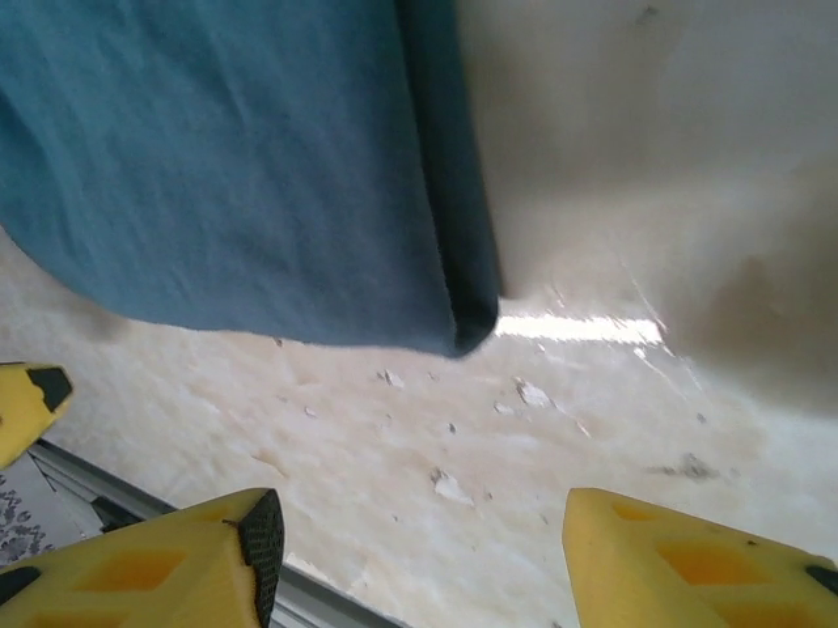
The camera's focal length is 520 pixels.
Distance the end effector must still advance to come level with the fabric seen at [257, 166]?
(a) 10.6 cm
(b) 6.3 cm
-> (b)
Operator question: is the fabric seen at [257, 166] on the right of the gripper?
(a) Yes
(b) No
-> (b)
